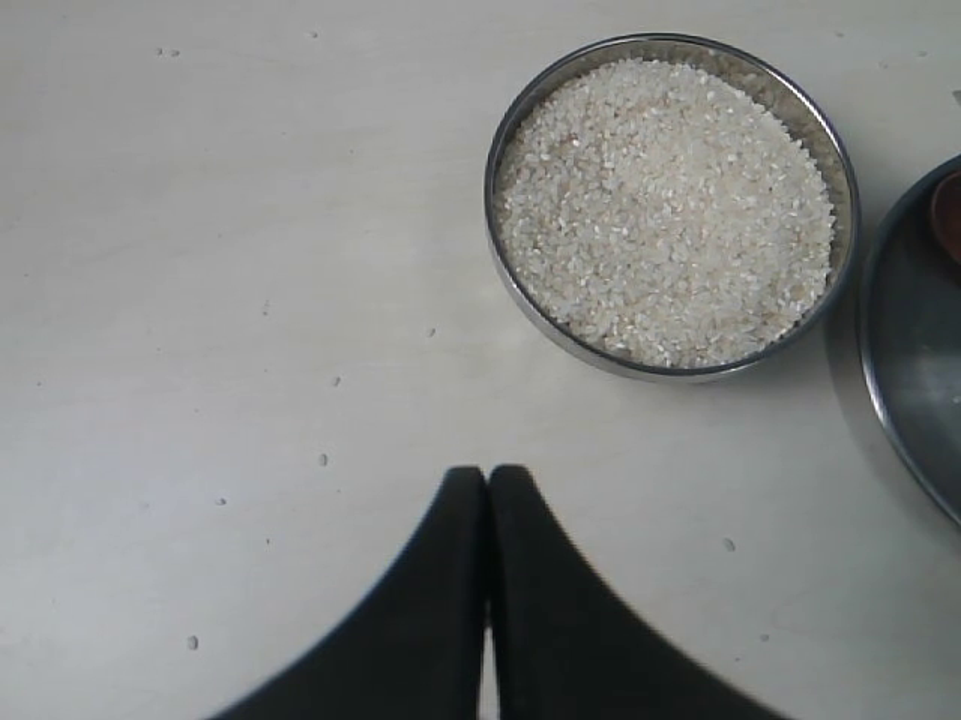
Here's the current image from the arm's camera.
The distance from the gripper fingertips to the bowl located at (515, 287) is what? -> about 14.8 centimetres
